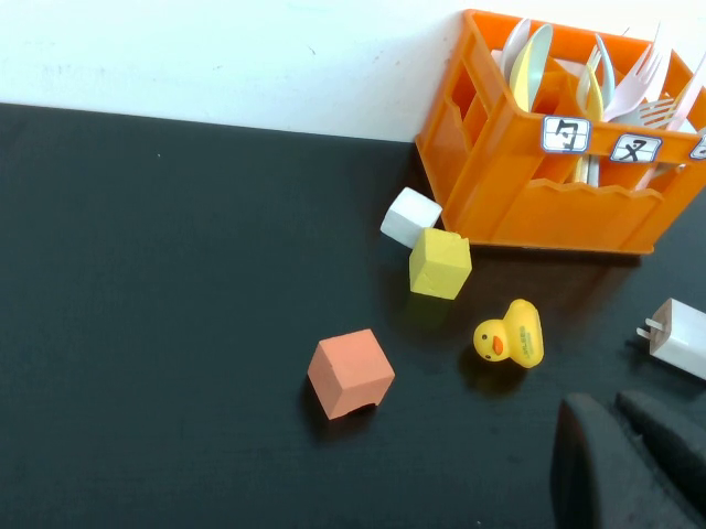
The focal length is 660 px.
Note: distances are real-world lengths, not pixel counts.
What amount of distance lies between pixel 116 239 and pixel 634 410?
0.440 metres

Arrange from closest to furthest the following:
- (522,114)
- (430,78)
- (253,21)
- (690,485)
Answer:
1. (690,485)
2. (522,114)
3. (253,21)
4. (430,78)

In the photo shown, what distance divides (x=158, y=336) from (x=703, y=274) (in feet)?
1.702

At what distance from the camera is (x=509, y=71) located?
53.5 cm

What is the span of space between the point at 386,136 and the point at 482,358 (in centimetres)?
26.7

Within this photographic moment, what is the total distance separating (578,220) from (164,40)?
1.240ft

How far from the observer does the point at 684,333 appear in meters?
0.537

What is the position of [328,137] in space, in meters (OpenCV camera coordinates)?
(-0.020, -0.133, 0.644)

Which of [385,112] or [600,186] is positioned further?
[385,112]

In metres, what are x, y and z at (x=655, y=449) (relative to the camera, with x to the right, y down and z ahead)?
(0.043, 0.024, 0.093)

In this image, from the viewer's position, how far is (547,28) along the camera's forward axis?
50.7cm

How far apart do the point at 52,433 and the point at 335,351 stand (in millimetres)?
168

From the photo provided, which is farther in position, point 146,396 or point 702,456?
point 146,396

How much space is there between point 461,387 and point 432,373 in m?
0.023

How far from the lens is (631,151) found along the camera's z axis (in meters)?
0.504

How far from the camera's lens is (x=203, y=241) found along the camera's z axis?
507mm

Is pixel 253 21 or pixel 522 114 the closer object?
pixel 522 114

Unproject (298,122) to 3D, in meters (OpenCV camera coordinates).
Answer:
(-0.048, -0.143, 0.630)

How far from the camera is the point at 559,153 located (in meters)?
0.519

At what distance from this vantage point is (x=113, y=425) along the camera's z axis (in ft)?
1.273

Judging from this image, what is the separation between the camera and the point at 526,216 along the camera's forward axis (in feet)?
1.859

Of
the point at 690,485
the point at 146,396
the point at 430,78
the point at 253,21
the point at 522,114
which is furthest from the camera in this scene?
the point at 430,78

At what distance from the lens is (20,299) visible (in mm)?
430
